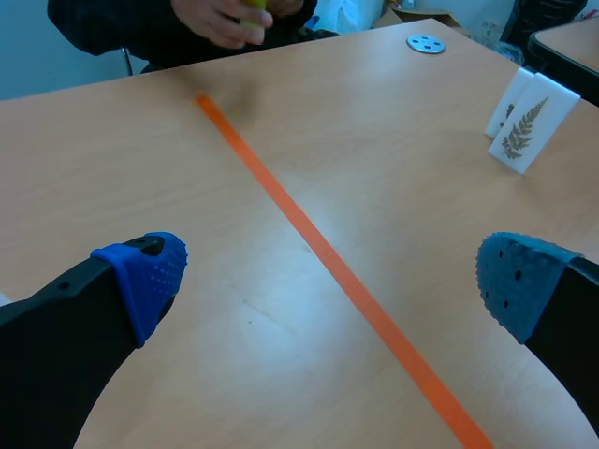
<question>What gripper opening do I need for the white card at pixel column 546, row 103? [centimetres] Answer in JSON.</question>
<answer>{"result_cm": 5.4}</answer>
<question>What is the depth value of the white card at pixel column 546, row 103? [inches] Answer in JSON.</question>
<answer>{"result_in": 17.0}</answer>
